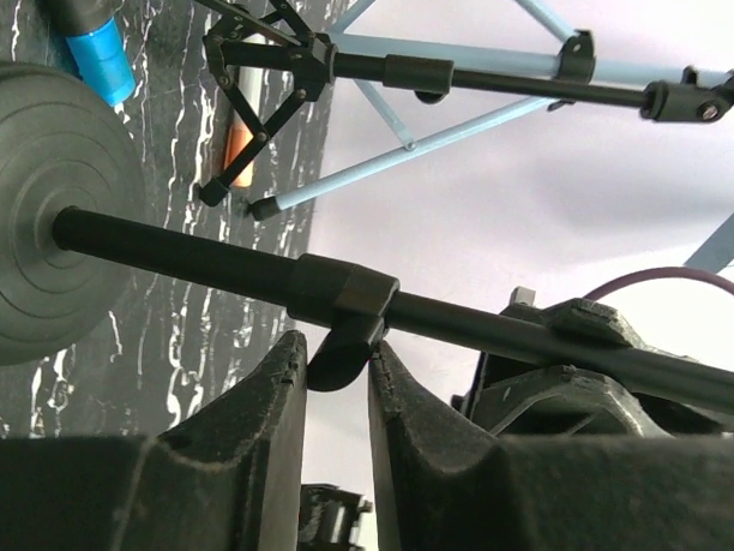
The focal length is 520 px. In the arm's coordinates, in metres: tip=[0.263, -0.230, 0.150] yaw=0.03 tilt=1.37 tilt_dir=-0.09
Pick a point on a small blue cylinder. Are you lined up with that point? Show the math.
Small blue cylinder: at (97, 49)
Spot straight below the gripper: (336, 347)
Error right in the picture ≈ 0.108 m, ignoring height (the point only appears left of the landing spot because of the viewpoint)
Error up in the picture ≈ 0.010 m
Picture right, in the arm's axes = (cos(yaw), sin(yaw)) = (cos(0.03), sin(0.03)) = (1.000, 0.030)
Picture up, in the arm's axes = (-sin(yaw), cos(yaw)) = (-0.030, 1.000)
Move = error right · picture right + error up · picture up = 0.108 · (1.000, 0.030) + 0.010 · (-0.030, 1.000) = (0.108, 0.013) m
New position = tip + move = (0.263, -0.230) + (0.108, 0.013) = (0.371, -0.217) m
Length of the move = √(0.108² + 0.013²) = 0.109 m
Lined up (within 0.02 m)? 0.109 ≥ 0.02, so no
